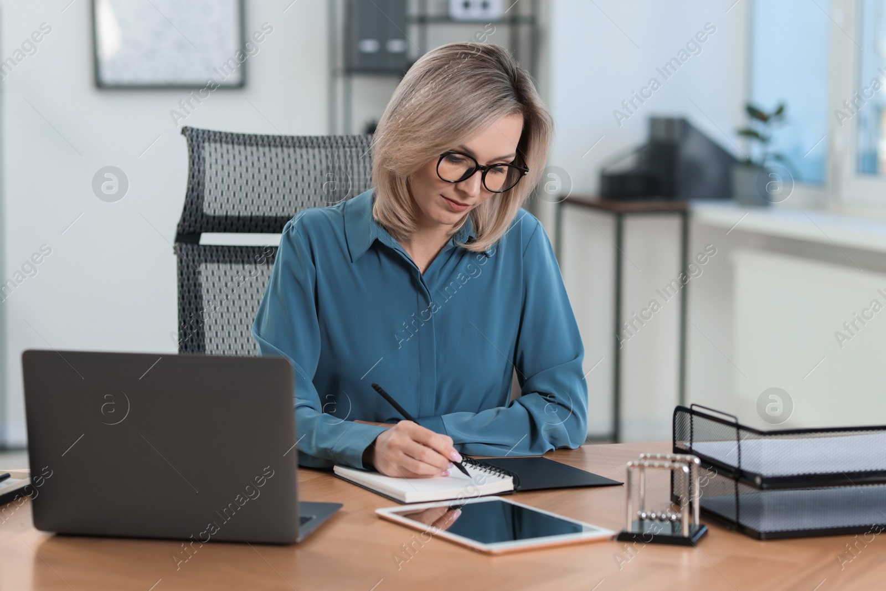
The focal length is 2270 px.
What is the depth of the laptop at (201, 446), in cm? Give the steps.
Edges: (34, 494), (342, 504)
Physical size ≈ 38.2 cm
Size in the image = sqrt((342 - 34)^2 + (504 - 494)^2) = 308 px
Distance from the camera = focal length * physical size / size in the image = 2270 * 38.2 / 308 = 281.5 cm
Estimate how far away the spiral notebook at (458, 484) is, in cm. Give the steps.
Edges: (334, 468), (620, 484)
Physical size ≈ 38.7 cm
Size in the image = sqrt((620 - 334)^2 + (484 - 468)^2) = 286 px
Distance from the camera = focal length * physical size / size in the image = 2270 * 38.7 / 286 = 307.2 cm
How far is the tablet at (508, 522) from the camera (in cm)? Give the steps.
Edges: (375, 511), (613, 535)
Physical size ≈ 30.4 cm
Size in the image = sqrt((613 - 375)^2 + (535 - 511)^2) = 239 px
Distance from the camera = focal length * physical size / size in the image = 2270 * 30.4 / 239 = 288.7 cm
